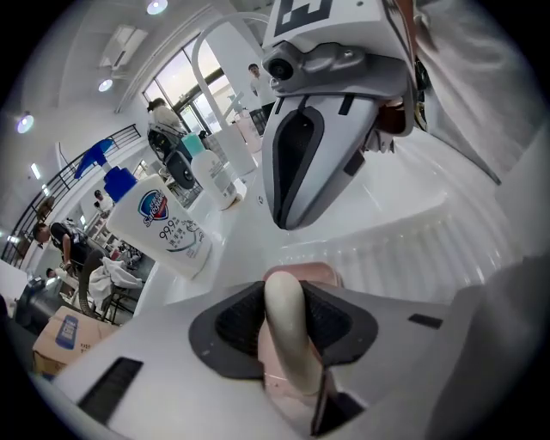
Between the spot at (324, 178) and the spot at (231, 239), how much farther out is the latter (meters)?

0.101 meters

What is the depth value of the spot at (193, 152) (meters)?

0.163 meters

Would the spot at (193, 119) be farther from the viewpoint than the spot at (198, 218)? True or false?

true

